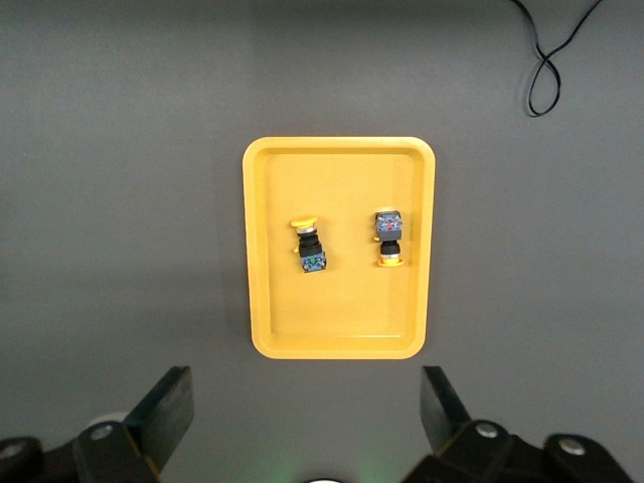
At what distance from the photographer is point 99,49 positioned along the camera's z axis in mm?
537

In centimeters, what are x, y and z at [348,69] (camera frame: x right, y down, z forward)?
(3.3, -23.9, 53.5)

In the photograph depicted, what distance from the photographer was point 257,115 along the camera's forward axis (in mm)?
551

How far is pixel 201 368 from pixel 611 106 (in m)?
0.73

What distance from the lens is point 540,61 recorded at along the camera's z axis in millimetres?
527

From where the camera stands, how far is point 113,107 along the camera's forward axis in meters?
0.55

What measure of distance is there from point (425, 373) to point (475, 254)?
0.49m

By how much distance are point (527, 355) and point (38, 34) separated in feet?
2.85

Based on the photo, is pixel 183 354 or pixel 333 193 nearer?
pixel 333 193

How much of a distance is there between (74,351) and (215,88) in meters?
0.49

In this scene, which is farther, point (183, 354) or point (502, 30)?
point (183, 354)

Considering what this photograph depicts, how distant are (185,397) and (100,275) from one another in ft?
1.81

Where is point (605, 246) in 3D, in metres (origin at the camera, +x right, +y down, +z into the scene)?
(0.423, 0.005, 0.582)

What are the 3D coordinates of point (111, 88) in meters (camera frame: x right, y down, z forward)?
(-0.303, -0.220, 0.548)

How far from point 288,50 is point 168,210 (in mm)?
289

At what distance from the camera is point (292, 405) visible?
0.65 metres

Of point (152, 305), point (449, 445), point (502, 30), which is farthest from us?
point (152, 305)

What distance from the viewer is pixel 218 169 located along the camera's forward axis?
0.57m

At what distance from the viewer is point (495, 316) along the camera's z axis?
0.61m

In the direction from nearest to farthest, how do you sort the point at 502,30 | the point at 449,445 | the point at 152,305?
the point at 449,445, the point at 502,30, the point at 152,305

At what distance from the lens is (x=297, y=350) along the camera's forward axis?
60.6 centimetres

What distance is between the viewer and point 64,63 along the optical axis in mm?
542

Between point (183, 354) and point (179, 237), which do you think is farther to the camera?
point (183, 354)
